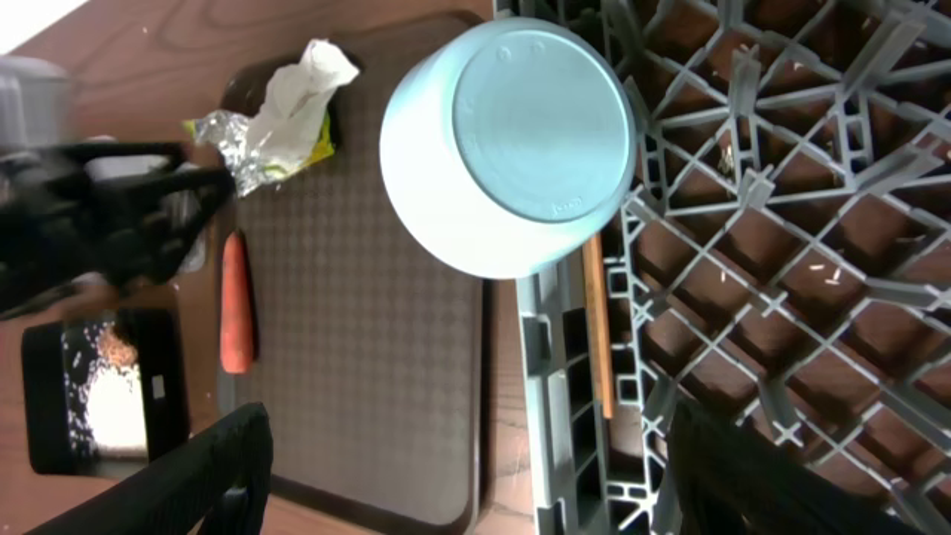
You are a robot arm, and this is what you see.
The span of the white bowl from edge to edge is 111 mm.
The grey rack at (877,177) lies at a distance from the white bowl at (507,135) of about 171 mm.
